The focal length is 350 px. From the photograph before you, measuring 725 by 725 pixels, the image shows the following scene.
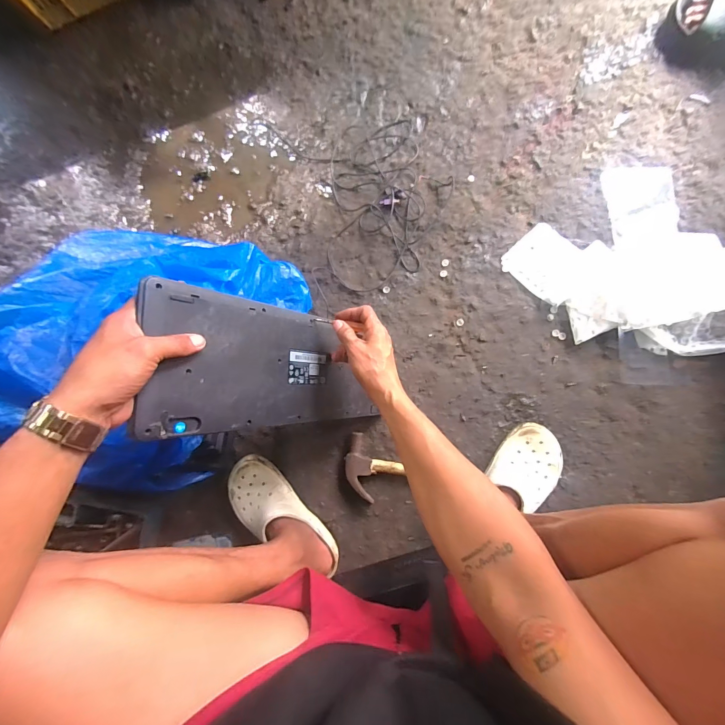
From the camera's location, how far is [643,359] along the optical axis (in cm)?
65.2

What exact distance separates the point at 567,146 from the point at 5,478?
0.989m

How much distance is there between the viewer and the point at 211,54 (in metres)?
0.823

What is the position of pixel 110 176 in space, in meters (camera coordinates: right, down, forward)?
(-0.591, -0.437, 0.823)

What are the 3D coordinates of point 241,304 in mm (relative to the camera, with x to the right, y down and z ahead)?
(-144, -69, 418)

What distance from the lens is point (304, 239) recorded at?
0.766m

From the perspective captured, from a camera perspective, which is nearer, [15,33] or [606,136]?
[606,136]

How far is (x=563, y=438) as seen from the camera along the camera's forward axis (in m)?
0.656

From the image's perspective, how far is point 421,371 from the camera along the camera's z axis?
706 millimetres

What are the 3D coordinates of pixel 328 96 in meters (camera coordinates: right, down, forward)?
(-0.077, -0.602, 0.794)

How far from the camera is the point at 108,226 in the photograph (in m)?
0.810

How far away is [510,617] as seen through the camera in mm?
293

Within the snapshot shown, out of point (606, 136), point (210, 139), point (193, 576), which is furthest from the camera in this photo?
point (210, 139)

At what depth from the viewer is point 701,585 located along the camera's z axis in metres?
0.247

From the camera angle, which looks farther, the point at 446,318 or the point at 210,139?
the point at 210,139

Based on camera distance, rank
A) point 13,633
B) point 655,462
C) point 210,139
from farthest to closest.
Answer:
1. point 210,139
2. point 655,462
3. point 13,633

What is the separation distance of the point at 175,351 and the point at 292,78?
791 millimetres

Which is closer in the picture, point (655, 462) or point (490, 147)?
point (655, 462)

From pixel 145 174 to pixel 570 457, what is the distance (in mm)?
1098

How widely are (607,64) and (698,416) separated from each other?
0.736 m

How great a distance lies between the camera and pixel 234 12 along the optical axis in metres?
0.818

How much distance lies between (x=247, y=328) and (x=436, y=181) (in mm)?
546

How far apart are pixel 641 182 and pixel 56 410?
986mm
